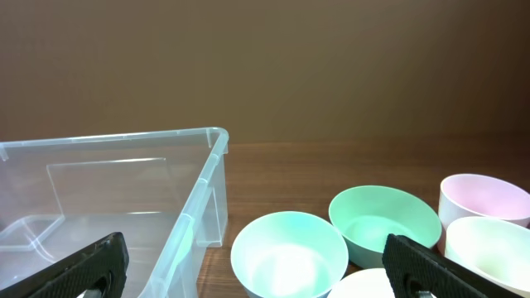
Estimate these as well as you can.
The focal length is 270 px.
gripper lateral delta to the pink cup	24.3 cm to the right
remaining TCP advance to the pale cyan bowl near (374,211)	22.5 cm
the pink cup ahead of fingertips along the approach axis	18.5 cm
the pale cyan bowl near (374,211) left or right of hand	Right
